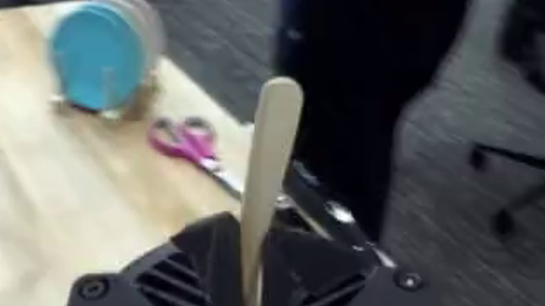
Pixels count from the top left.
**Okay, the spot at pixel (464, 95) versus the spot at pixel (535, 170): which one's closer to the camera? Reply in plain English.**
It's the spot at pixel (535, 170).

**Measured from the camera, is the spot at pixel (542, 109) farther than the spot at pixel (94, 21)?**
Yes

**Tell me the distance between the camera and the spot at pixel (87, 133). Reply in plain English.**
It's roughly 2.4 feet from the lens.

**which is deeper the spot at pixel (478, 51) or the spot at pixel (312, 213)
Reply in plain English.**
That would be the spot at pixel (478, 51).

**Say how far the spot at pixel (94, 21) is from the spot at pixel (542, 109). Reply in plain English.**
~8.5 feet

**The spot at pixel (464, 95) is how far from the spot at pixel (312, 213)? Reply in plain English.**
About 8.1 feet apart.

